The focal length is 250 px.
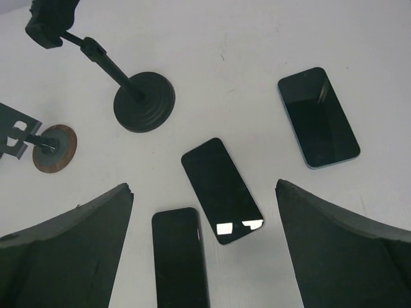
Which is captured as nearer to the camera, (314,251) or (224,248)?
(314,251)

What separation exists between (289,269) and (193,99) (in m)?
0.28

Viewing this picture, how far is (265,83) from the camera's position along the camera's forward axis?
1.271ft

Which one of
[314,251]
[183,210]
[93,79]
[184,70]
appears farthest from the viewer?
[93,79]

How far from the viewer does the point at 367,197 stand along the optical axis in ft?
1.01

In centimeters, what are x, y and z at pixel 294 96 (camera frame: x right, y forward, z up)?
(12.9, 36.2, 8.8)

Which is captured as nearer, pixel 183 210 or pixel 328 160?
pixel 328 160

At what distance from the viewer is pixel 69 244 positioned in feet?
0.27

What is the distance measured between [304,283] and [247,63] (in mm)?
363

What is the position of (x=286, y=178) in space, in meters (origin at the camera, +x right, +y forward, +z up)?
(0.109, 0.340, -0.029)

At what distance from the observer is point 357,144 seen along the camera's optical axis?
1.052 ft

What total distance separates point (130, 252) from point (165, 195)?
98 millimetres

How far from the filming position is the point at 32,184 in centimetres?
45.0

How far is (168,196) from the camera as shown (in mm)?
376

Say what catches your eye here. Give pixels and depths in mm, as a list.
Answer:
- blue-edged phone [318,117]: 343 mm

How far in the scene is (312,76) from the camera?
0.36 m

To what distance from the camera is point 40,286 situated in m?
0.07

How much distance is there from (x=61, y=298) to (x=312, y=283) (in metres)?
0.09
